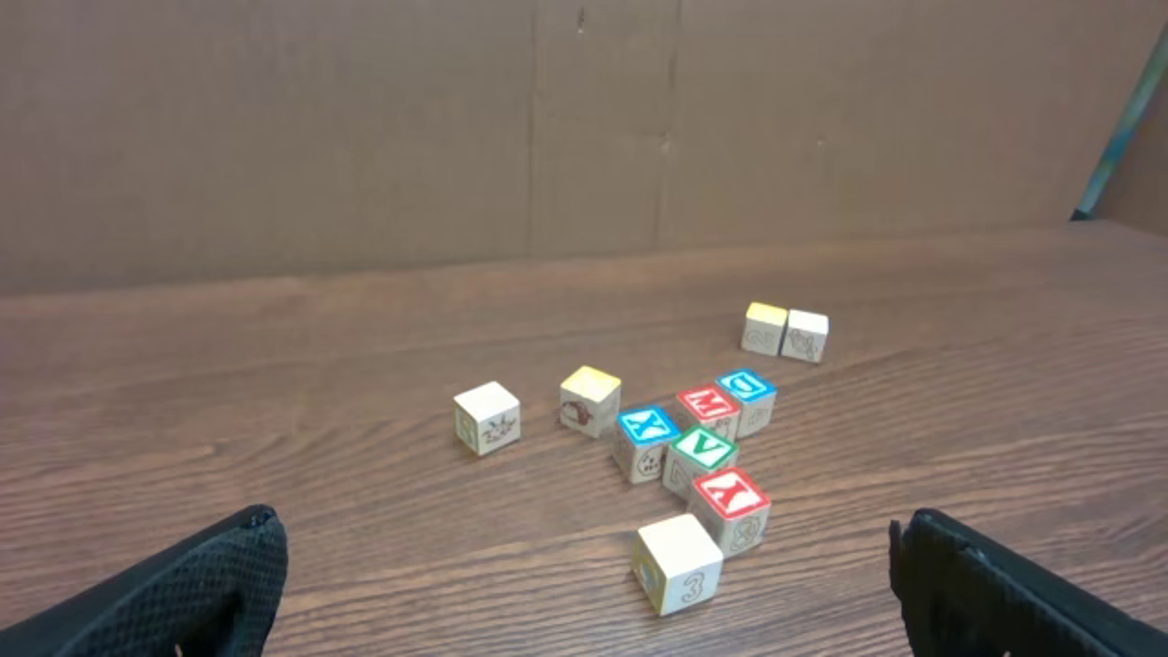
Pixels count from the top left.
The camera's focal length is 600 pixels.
Operator: What would you say the width of the whitish wooden cube @ (676, 550) is in millimeters? Digits only.
Robot: 41
Operator: Seen from the camera, which is farther off, the whitish wooden cube @ (676, 550) or the whitish block @ (590, 389)?
Robot: whitish block
